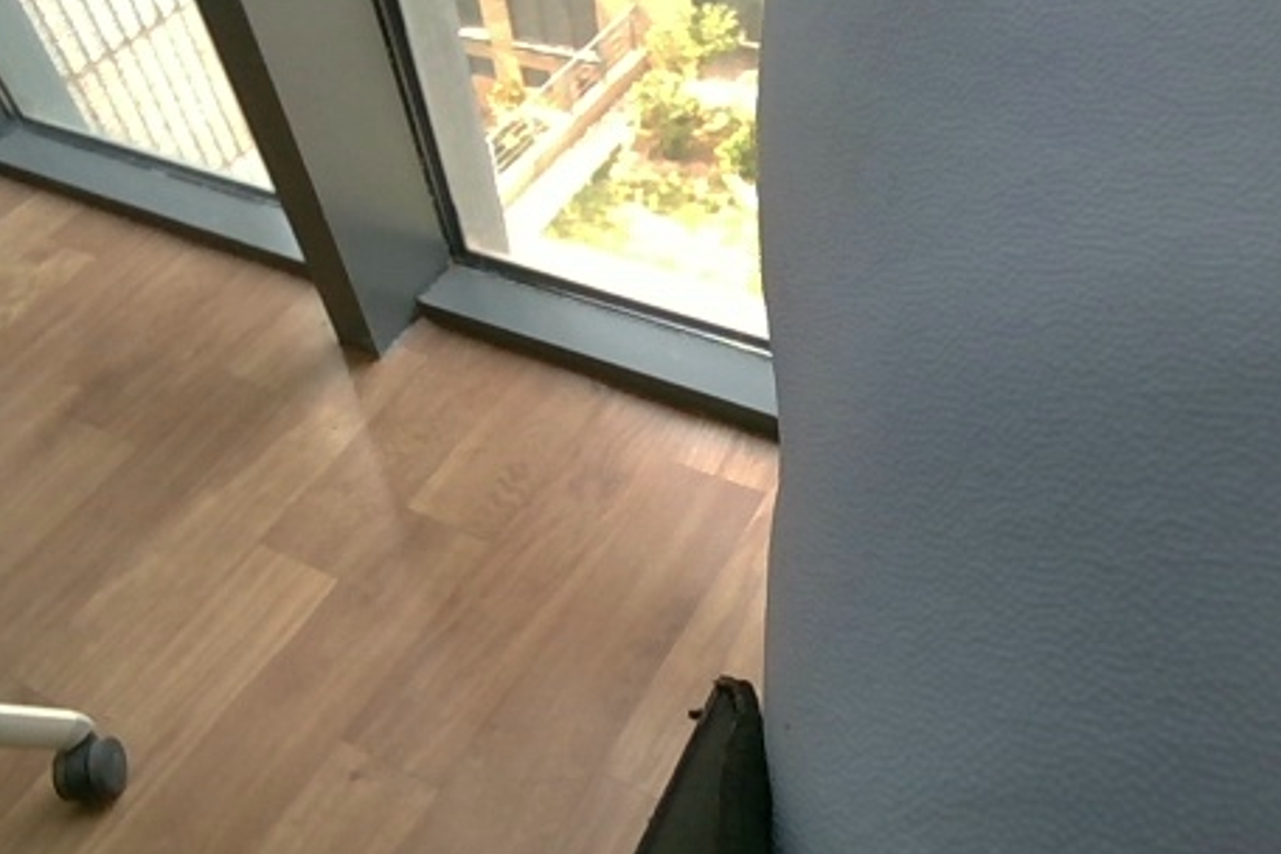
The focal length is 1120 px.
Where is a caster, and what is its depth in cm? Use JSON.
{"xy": [91, 771], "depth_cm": 89.7}
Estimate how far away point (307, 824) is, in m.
0.872
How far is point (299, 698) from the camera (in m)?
0.956
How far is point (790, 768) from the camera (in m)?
0.080
